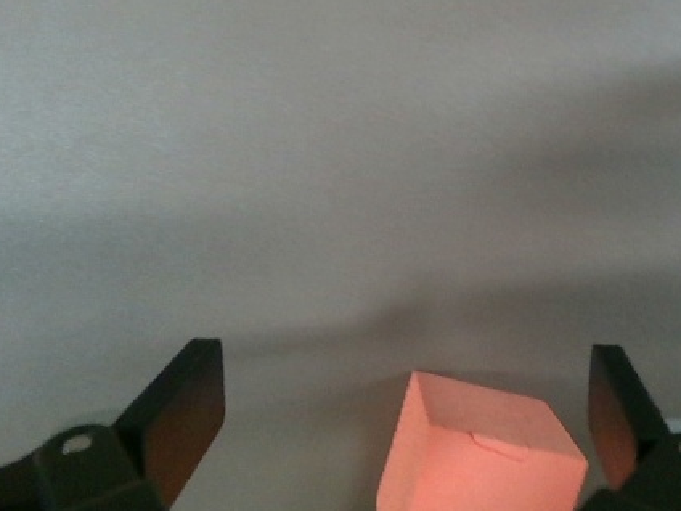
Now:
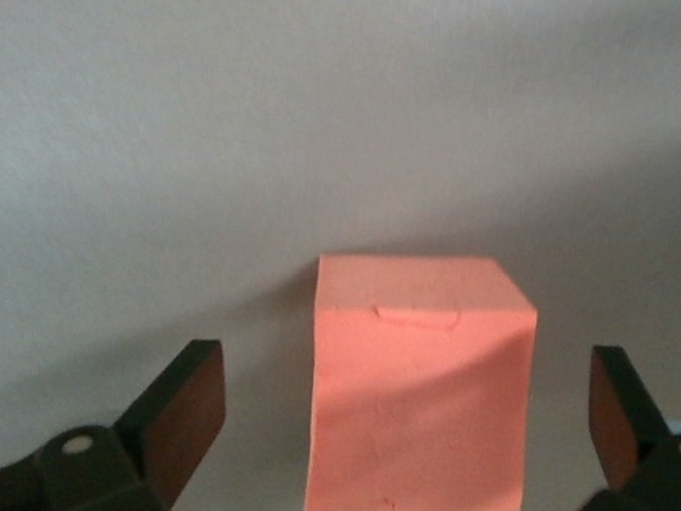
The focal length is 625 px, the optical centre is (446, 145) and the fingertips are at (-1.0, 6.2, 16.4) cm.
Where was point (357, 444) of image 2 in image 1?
out of view
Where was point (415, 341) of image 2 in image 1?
[495, 468]
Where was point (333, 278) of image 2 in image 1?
[424, 394]
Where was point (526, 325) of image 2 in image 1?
[578, 473]
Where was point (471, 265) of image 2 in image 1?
[531, 407]
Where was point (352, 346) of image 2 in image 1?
[445, 458]
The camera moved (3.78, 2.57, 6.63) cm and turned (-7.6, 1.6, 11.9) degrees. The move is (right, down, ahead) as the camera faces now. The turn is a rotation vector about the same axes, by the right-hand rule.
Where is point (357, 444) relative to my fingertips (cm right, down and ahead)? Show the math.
Match in image 1: out of view, so can't triangulate
Depth by eye: about 16.1 cm
Right of the camera = (x - centre x) * depth / focal length = (357 - 446) * 16.1 / 625 = -2.3 cm
Down from the camera = (y - centre y) * depth / focal length = (444 - 145) * 16.1 / 625 = 7.7 cm
From the fingertips = (right, down, depth) - fingertips = (-2.3, 7.7, 16.1) - (-1.0, 6.2, 16.4) = (-1.3, 1.5, -0.3) cm
Between the fingers? maybe
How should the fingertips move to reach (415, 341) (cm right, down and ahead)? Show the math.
Match in image 1: (495, 468)
Lens distortion: small
With the camera's turn undone = (495, 468) rotated by (7.6, -1.6, -11.9) degrees = (529, 355)
Parallax in x = 529 - 415 = 114 px
Pixels from centre = 529 - 446 = 83 px
Depth = (focal length * move right - pixels from centre * move ahead) / parallax = (625 * 3.78 - 83 * 6.63) / 114 = (2362.5 - 550.29) / 114 = 1812.21 / 114 = 15.9 cm
Right of the camera = (x - centre x) * depth / focal length = (415 - 446) * 15.9 / 625 = -0.8 cm
Down from the camera = (y - centre y) * depth / focal length = (341 - 145) * 15.9 / 625 = 5.0 cm
From the fingertips = (right, down, depth) - fingertips = (-0.8, 5.0, 15.9) - (-1.0, 6.2, 16.4) = (0.2, -1.2, -0.5) cm
Between the fingers? maybe
